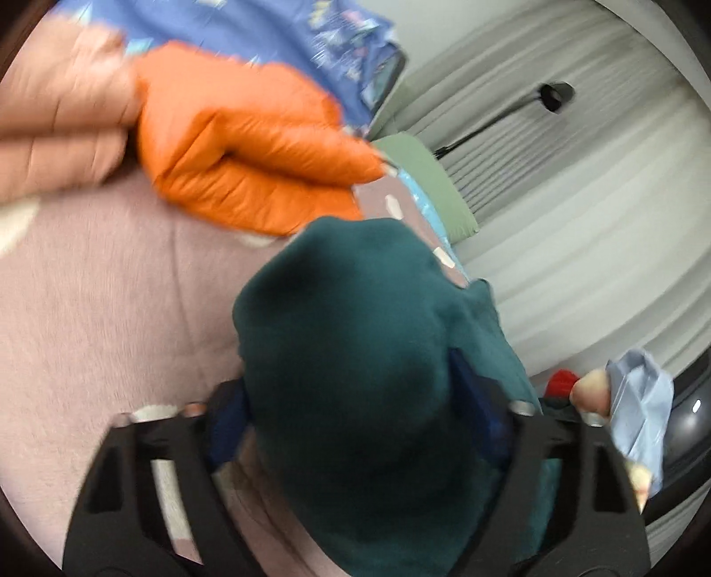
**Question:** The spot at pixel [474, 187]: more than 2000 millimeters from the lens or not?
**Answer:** no

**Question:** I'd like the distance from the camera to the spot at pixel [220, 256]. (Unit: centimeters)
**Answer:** 13.9 centimeters

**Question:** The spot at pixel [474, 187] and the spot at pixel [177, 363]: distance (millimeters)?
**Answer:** 1165 millimeters

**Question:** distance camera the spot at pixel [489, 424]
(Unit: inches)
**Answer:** 2.6 inches

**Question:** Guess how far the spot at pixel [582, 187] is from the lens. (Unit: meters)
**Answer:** 0.731 meters

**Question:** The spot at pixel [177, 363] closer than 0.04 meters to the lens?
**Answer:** no

